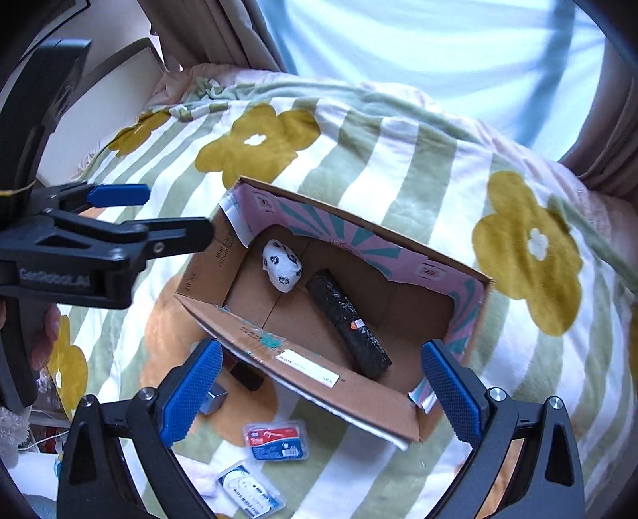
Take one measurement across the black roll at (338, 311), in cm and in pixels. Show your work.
Physical size ≈ 15.7 cm
Opposite edges: (314, 274), (381, 377)
Size in pixels = √((381 - 314)² + (377 - 274)²) = 123 px
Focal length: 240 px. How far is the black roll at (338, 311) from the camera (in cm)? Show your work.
Depth = focal length × physical size / size in pixels = 240 × 15.7 / 123 = 30.6 cm
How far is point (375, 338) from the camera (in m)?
0.283
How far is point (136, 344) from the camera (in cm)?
31.3
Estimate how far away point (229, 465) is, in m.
0.242
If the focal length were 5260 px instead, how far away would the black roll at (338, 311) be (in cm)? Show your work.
Depth = focal length × physical size / size in pixels = 5260 × 15.7 / 123 = 671.4 cm
